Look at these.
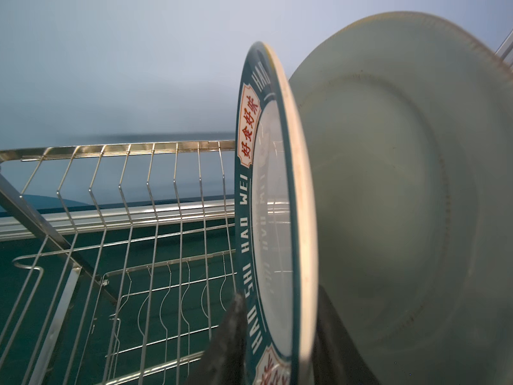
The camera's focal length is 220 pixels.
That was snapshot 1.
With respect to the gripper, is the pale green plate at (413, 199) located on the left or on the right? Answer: Right.
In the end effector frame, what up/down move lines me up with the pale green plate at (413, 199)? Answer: Up: 3.7 cm.
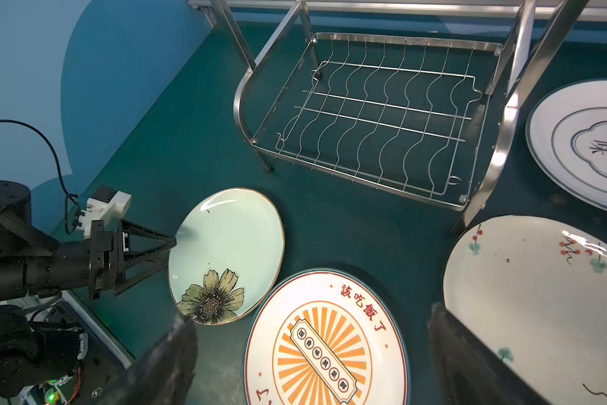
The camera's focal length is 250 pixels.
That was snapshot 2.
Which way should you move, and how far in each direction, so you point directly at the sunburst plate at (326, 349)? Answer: Right: 2.6 cm, down: 22.2 cm.
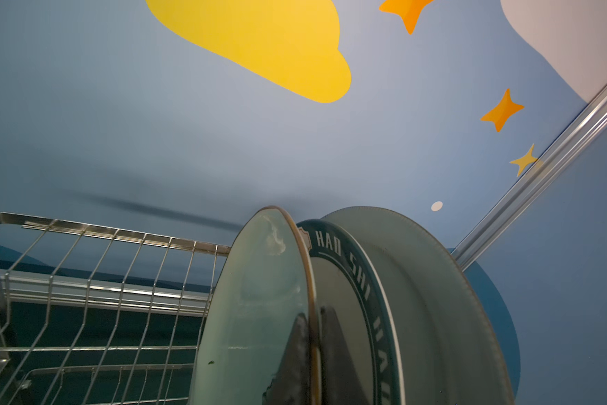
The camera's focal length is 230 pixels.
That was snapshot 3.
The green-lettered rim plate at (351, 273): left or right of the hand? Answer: Right.
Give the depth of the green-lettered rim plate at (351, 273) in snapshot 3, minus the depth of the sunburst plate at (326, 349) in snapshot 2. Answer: -16.8 cm.
